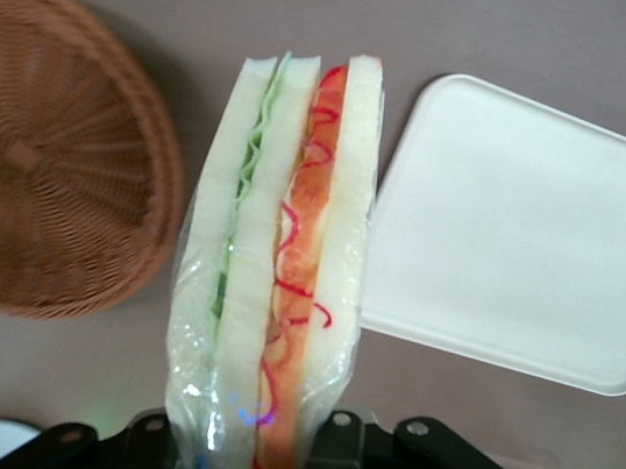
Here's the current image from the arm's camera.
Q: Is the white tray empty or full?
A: Empty, as far as visible
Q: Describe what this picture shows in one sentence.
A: A black gripper holds a clear-wrapped sandwich above a grey surface, with a brown woven basket on the left and a white tray on the right.
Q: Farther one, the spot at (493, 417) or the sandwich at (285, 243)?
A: The spot at (493, 417).
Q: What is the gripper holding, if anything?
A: It is holding a sandwich in clear plastic wrap.
